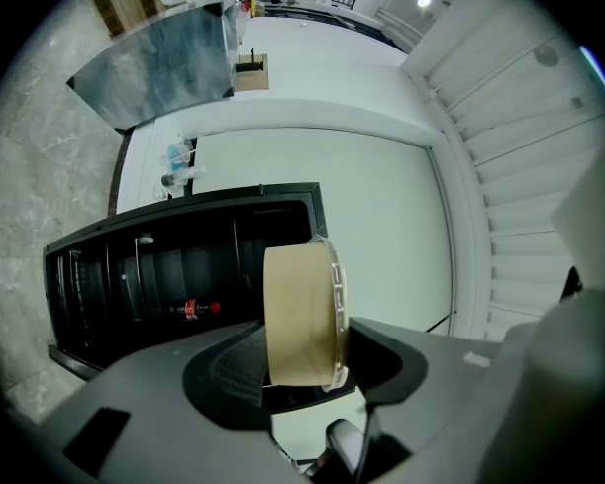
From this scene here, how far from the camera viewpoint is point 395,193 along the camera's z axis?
3.307 feet

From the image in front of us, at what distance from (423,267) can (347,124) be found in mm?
1267

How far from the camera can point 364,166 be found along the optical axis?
966 mm

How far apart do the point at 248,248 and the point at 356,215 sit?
706 millimetres

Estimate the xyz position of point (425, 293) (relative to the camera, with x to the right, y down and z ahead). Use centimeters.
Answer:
(104.2, 43.2, 101.8)

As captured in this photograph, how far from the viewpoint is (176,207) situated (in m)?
0.228

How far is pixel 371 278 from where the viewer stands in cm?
91.1

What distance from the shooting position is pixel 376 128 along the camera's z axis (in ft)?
3.085

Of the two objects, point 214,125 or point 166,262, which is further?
point 214,125

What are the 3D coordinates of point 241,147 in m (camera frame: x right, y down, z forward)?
(-0.380, -0.589, 0.806)

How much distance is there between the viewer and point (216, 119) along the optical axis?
2.278ft

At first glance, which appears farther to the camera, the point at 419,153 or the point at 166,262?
the point at 419,153

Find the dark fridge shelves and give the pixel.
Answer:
(161, 281)

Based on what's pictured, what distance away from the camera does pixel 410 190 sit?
3.433 ft

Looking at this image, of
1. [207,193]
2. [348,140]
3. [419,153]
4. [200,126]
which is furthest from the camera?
[419,153]

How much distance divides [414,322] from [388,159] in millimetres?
1348

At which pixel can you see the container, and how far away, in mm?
(300,314), 81 mm

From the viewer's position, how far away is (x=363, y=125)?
3.002 feet

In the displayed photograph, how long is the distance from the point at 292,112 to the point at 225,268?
3.228ft
